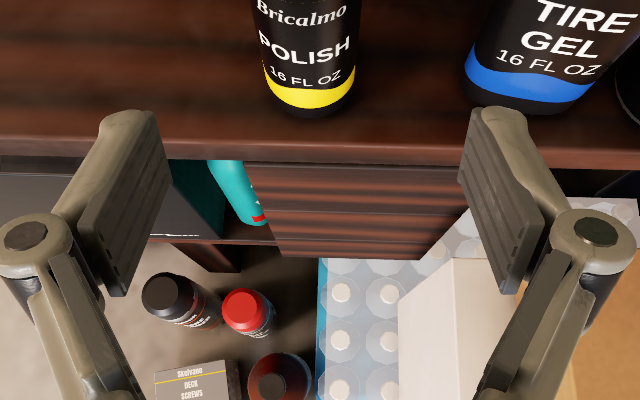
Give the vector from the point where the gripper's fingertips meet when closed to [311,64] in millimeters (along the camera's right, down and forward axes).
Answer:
(-2, -50, 92)

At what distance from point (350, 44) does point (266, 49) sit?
1.55 inches

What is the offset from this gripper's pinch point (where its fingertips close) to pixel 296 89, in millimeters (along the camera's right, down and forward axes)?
(-10, -44, 115)

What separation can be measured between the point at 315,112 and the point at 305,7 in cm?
8.7

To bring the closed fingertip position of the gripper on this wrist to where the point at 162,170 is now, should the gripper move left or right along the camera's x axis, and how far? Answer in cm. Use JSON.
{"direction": "left", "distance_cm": 4.2}

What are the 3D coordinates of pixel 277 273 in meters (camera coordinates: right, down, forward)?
(-0.078, 0.135, 0.909)

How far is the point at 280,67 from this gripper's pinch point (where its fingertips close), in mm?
114

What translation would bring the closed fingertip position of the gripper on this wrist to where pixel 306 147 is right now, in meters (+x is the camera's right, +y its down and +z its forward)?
(-0.006, -0.018, 0.146)

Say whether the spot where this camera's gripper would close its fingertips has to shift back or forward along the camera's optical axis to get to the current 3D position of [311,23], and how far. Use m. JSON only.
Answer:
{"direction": "forward", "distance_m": 0.064}

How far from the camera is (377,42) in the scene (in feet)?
0.980

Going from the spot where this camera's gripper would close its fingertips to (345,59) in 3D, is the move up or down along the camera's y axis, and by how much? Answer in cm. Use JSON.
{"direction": "up", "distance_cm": 5.5}

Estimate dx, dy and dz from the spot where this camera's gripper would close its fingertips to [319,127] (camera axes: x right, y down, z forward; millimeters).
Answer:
(2, -29, 146)

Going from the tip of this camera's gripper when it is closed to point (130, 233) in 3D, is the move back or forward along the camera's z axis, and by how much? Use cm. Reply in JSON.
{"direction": "back", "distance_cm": 2.0}

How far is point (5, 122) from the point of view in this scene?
28.5cm

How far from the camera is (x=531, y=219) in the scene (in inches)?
3.89

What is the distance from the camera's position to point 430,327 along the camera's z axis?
459 millimetres

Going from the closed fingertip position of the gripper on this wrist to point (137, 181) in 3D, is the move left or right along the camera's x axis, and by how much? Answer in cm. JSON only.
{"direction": "left", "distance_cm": 4.3}

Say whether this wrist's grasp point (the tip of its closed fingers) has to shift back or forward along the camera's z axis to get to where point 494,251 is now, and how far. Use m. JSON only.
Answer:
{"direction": "back", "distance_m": 0.018}

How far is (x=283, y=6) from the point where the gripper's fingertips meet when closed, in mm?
85

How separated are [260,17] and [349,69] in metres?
0.059
